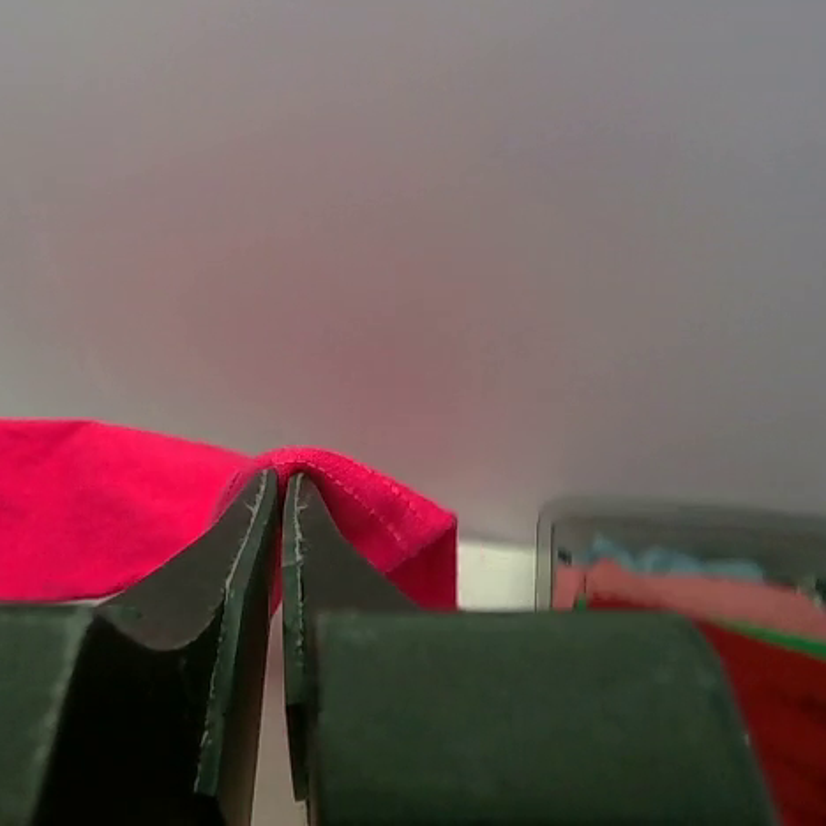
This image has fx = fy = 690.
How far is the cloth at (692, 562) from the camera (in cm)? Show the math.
Actual size ≈ 16.8 cm
Edge pixels: (587, 550), (762, 571)
Size in the image = √((762 - 587)² + (571 - 550)²) = 176 px
Distance from the camera = focal length · actual size / size in the image = 690 · 16.8 / 176 = 65.9 cm
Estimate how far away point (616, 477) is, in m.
0.71
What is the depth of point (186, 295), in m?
0.70
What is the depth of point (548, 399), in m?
0.67
